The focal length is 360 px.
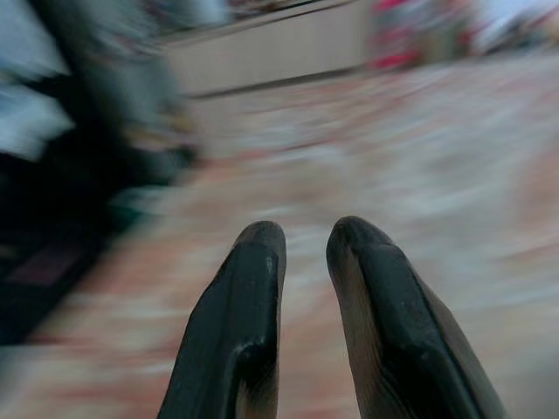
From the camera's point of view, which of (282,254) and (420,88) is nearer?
(282,254)

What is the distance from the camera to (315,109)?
31.07 inches

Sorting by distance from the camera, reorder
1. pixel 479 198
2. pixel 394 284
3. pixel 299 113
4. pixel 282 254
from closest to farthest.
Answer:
pixel 394 284 < pixel 282 254 < pixel 479 198 < pixel 299 113

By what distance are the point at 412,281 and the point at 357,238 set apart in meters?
0.018

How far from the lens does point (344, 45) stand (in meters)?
0.889

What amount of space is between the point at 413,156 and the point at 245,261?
432mm

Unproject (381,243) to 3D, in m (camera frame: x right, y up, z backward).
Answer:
(0.022, -0.008, -0.078)

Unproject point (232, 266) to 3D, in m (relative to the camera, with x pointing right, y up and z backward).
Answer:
(-0.010, -0.012, -0.071)

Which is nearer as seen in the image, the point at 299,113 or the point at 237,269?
the point at 237,269

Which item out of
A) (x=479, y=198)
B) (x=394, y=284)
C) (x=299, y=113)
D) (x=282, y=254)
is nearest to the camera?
(x=394, y=284)

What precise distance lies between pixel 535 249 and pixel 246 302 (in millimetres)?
303

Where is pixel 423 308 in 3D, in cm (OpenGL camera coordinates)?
(2.4, -1.8, -6.1)

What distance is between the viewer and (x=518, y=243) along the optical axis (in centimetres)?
29.1

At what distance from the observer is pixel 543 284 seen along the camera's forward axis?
0.830ft

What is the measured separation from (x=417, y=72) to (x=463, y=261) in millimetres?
681

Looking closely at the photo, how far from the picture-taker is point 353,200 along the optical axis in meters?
0.404

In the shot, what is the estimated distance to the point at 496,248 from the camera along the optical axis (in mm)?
292

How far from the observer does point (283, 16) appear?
2.925 feet

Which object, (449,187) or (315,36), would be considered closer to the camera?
(449,187)

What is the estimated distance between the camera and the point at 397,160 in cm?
46.1

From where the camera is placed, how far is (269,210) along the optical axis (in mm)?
431

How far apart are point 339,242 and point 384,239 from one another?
0.48 inches
